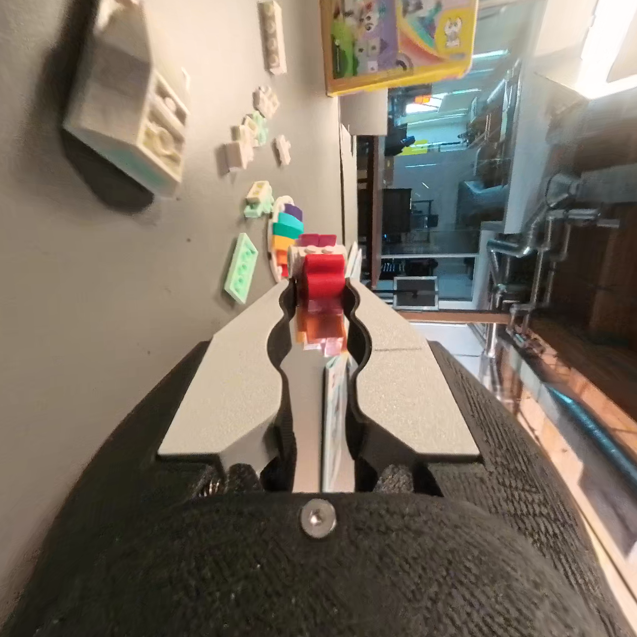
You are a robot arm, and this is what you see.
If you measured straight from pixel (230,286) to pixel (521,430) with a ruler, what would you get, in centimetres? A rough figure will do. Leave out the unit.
12

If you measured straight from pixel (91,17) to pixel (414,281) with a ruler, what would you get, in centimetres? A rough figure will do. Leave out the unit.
220

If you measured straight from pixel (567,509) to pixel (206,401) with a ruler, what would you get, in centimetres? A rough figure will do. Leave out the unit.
8

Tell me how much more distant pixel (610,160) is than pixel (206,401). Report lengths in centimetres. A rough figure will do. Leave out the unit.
323

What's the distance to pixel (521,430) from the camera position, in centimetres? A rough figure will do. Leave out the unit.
7

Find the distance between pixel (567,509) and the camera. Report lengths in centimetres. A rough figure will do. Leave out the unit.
6

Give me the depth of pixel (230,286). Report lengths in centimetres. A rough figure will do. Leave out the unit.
14

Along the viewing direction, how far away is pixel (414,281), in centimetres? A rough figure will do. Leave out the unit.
214

